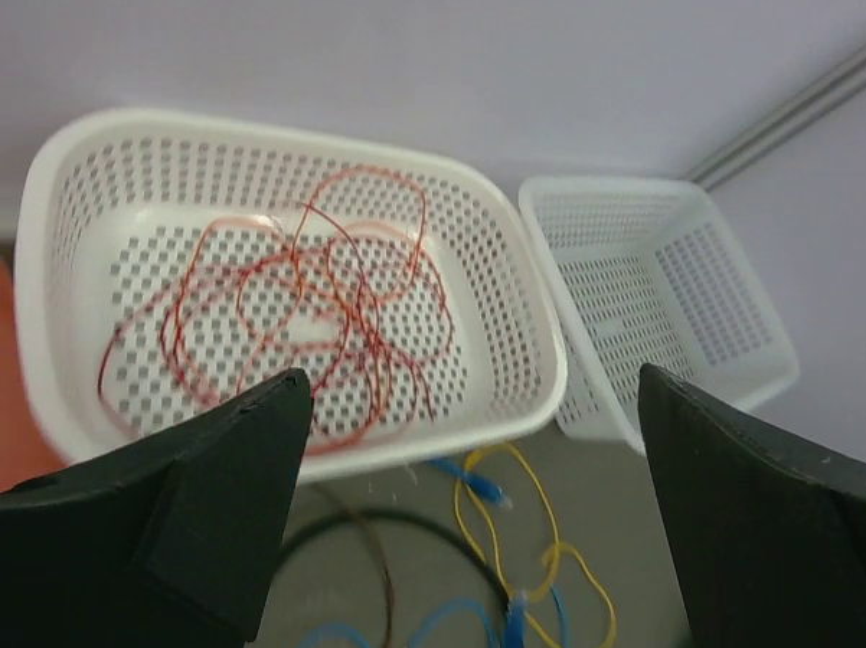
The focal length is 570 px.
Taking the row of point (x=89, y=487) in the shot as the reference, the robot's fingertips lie above it.
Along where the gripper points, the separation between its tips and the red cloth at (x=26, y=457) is 5 centimeters.
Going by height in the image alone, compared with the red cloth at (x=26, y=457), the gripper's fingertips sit higher.
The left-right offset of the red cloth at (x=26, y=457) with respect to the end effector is 25 centimeters to the left.
